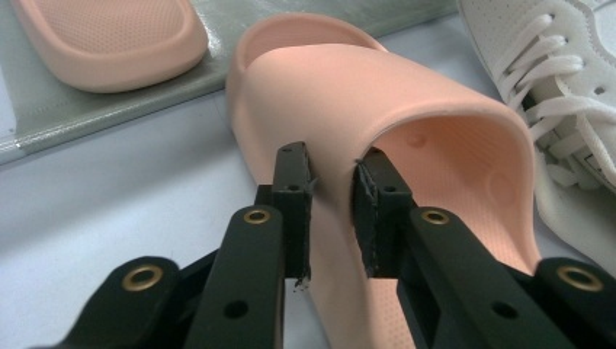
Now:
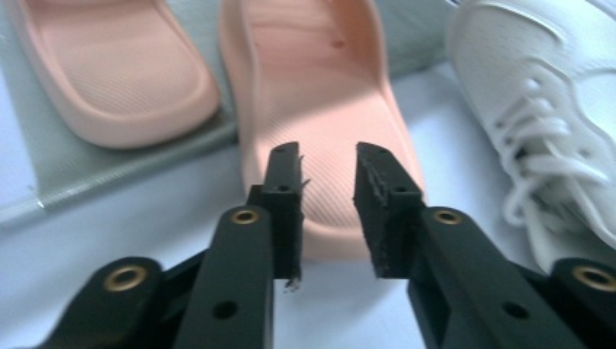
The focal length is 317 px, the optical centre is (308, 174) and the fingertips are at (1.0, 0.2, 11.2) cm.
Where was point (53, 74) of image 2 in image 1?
[30, 14]
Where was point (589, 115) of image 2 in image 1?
[607, 47]
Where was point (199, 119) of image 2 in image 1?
[184, 63]
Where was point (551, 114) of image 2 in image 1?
[564, 50]
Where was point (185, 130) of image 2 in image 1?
[169, 74]
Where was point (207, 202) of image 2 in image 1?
[196, 149]
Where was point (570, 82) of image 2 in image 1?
[588, 11]
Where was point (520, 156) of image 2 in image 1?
[530, 104]
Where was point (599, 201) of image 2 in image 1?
[612, 142]
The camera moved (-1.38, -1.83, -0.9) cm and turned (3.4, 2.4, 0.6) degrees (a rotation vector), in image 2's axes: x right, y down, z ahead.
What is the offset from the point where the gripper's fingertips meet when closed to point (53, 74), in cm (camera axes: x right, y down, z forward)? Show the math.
Same point in image 1: (30, 14)
Lens distortion: small
Corrected for the turn = (30, 14) rotated by (-3.4, -2.4, -0.6) degrees = (12, 34)
Parallax in x = 12 - 53 = -41 px
Pixels from centre = 12 - 308 = -296 px
Depth = (focal length · move right - pixels from centre · move ahead) / parallax = (317 · (-1.38) - (-296) · (-0.9)) / (-41) = (-437.46 - 266.4) / (-41) = -703.86 / (-41) = 17.2 cm
Right of the camera ≈ -14.1 cm
Down from the camera ≈ -5.5 cm
From the fingertips = (right, down, depth) - fingertips = (-14.1, -5.5, 17.2) - (1.0, 0.2, 11.2) = (-15.1, -5.7, 6.0) cm
Would the fingertips close on that exact spot? no
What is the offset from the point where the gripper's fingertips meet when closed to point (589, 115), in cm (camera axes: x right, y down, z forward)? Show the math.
Same point in image 1: (607, 47)
Lens distortion: small
Corrected for the turn = (607, 47) rotated by (-3.4, -2.4, -0.6) degrees = (576, 70)
Parallax in y = 70 - 115 = -45 px
Pixels from centre = 70 - 174 = -104 px
Depth = (focal length · move down - pixels from centre · move ahead) / parallax = (317 · (-1.83) - (-104) · (-0.9)) / (-45) = (-580.11 - 93.6) / (-45) = -673.71 / (-45) = 15.0 cm
Right of the camera ≈ 13.5 cm
Down from the camera ≈ -2.8 cm
From the fingertips = (right, down, depth) - fingertips = (13.5, -2.8, 15.0) - (1.0, 0.2, 11.2) = (12.5, -3.0, 3.8) cm
Would the fingertips close on that exact spot? no
